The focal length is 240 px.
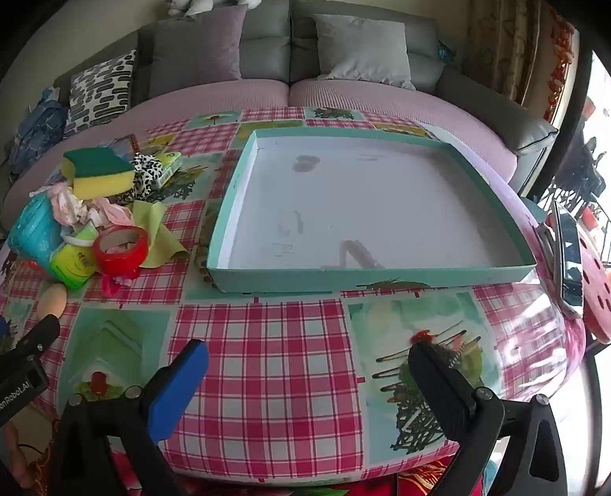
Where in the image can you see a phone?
[571,253]

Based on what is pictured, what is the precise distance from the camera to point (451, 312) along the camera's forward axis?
0.522 ft

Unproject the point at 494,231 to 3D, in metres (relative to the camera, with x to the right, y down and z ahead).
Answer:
(0.213, -0.025, 0.212)

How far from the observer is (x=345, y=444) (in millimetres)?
101

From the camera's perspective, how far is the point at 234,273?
0.149 metres

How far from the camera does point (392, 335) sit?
14.8 centimetres

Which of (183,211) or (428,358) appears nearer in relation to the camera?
(428,358)

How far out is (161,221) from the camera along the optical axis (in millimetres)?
222

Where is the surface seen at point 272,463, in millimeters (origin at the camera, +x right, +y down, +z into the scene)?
(-19, 118, 92)

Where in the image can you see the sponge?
(100,173)

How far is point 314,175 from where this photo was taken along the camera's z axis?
10.47 inches

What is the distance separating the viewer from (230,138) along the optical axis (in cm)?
35.3

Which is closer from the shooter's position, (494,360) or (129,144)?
(494,360)

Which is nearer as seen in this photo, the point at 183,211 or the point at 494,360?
the point at 494,360

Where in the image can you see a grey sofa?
[287, 46]

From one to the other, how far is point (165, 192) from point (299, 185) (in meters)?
0.165

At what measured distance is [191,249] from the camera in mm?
199

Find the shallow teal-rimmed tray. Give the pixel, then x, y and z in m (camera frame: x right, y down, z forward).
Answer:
(365, 273), at (0.039, 0.016, 0.152)

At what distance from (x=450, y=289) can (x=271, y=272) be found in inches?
5.78

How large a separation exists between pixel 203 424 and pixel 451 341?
17.4cm

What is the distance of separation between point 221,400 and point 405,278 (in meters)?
0.144
